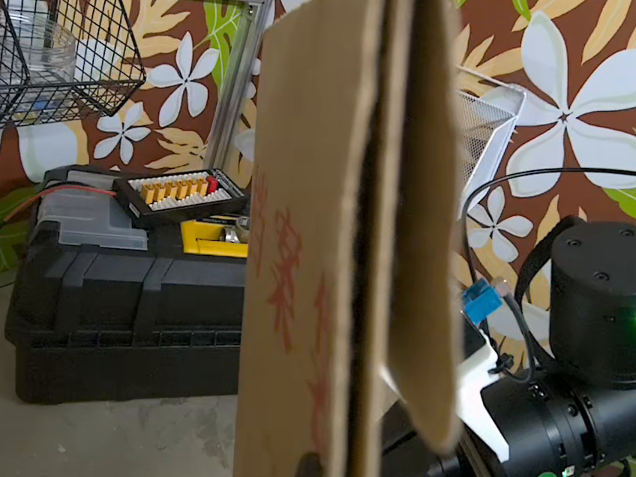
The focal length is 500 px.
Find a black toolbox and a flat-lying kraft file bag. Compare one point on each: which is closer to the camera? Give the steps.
Black toolbox: pixel (123, 319), depth: about 49.9 cm
Flat-lying kraft file bag: pixel (358, 151), depth: about 7.1 cm
Depths: 7.1 < 49.9
Closer: flat-lying kraft file bag
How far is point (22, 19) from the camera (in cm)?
52.3
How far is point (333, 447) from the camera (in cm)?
7.2
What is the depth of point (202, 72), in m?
0.831
